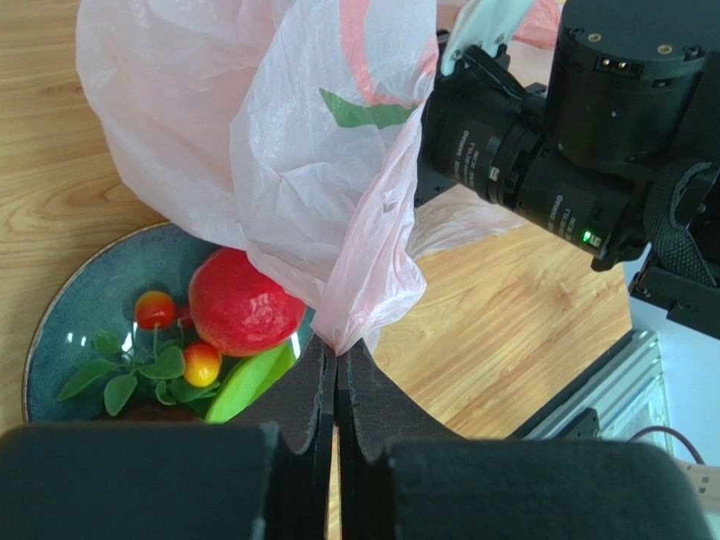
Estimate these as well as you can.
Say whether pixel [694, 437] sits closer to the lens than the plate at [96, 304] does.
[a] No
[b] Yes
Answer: [a]
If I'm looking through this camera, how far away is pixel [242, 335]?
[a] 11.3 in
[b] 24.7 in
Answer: [a]
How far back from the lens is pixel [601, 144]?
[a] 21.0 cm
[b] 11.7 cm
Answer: [a]
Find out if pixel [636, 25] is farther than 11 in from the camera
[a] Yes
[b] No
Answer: [b]
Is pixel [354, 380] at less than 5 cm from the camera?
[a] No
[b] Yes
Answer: [a]
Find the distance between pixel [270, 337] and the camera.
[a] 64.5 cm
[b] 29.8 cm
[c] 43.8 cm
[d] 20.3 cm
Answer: [b]
